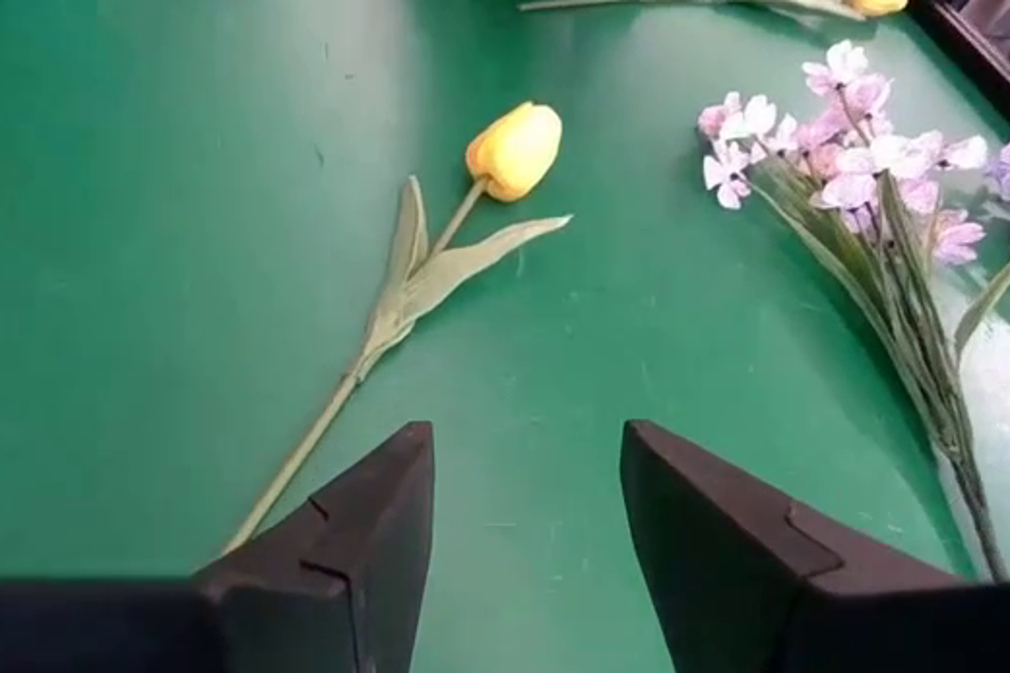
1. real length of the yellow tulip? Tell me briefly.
around 4.8cm
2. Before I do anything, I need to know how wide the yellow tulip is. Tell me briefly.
Approximately 3.1cm.
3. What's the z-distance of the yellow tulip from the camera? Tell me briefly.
Approximately 27.0cm.
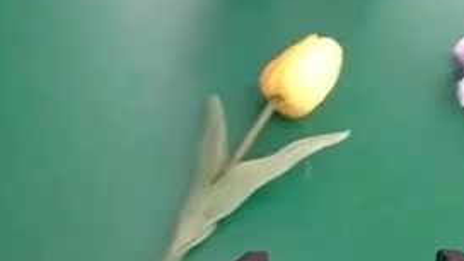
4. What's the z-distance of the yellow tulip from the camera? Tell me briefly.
Approximately 28.2cm.
